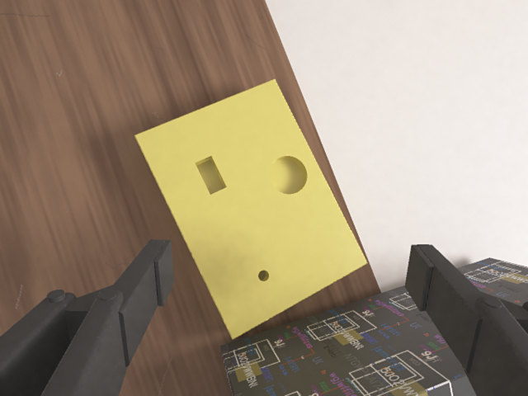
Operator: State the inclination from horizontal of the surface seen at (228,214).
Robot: 0 degrees
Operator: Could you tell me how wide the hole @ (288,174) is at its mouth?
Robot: 0.8 inches
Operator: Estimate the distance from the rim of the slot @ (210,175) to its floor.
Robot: 0.3 inches
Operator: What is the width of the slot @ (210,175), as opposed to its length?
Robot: 0.4 inches
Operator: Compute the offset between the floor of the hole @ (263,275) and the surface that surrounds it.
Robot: 0.4 inches
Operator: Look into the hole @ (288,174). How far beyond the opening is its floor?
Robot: 0.3 inches
